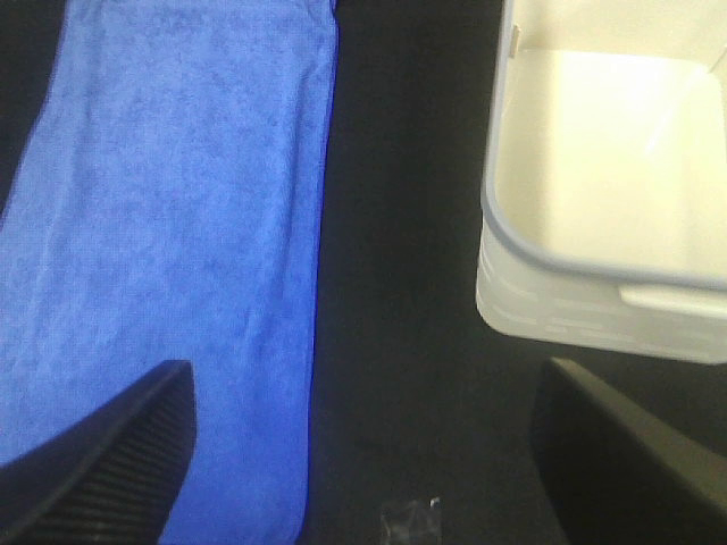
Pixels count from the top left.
Query: What is the distance between the camera and the white bin @ (602,170)? No need to be exact.
Result: The white bin @ (602,170) sits 54 centimeters from the camera.
Query: Depth of pixel (95,259) from the viewer? No need to be exact.
Result: Pixel (95,259) appears at a camera distance of 54 centimeters.
Query: Depth reading at pixel (133,444)? No need to be exact.
Result: The distance between the lens and pixel (133,444) is 9 centimeters.
